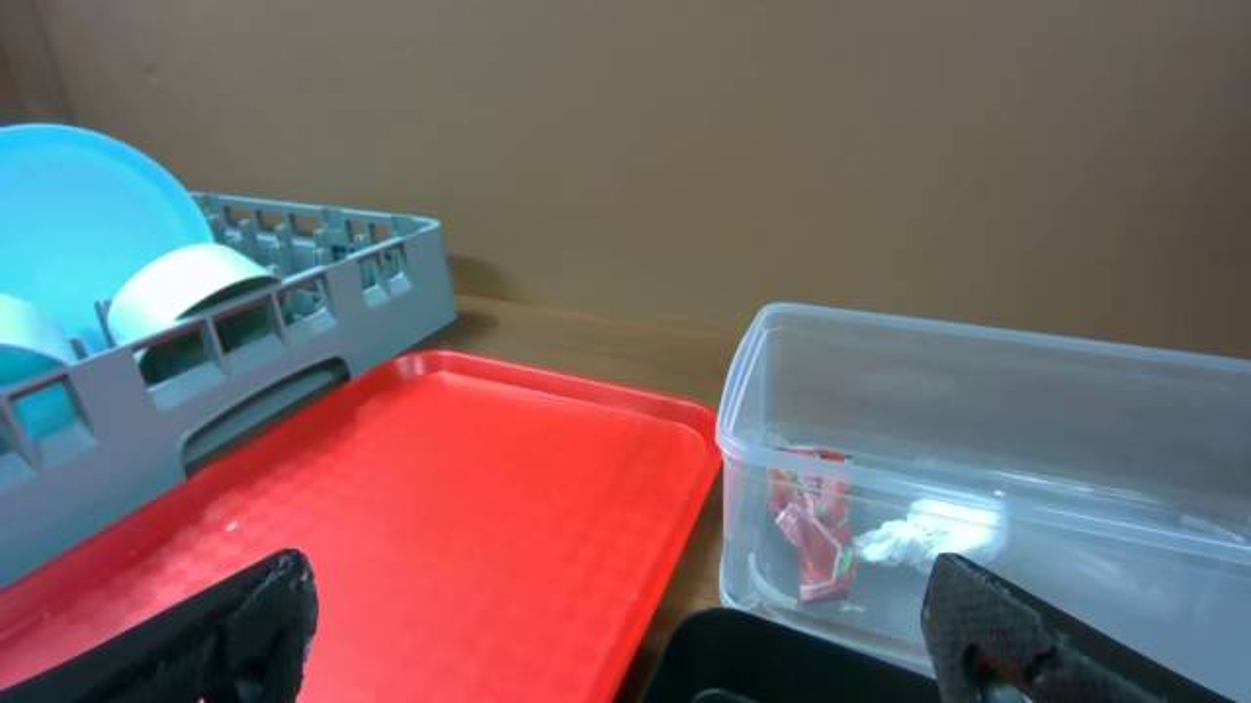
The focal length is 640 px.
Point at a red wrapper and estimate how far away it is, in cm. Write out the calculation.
Pixel: (810, 504)
Edge pixels: (785, 536), (850, 531)
Apparent span = √((850 - 785)² + (536 - 531)²) = 65 px
Real span ≈ 2.8 cm
Depth = focal length × real span / apparent span = 640 × 2.8 / 65 = 27.6 cm
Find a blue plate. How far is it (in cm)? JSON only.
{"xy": [98, 211], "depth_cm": 49.7}
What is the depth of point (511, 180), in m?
0.649
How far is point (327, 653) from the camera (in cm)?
29.4
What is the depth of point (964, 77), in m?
0.479
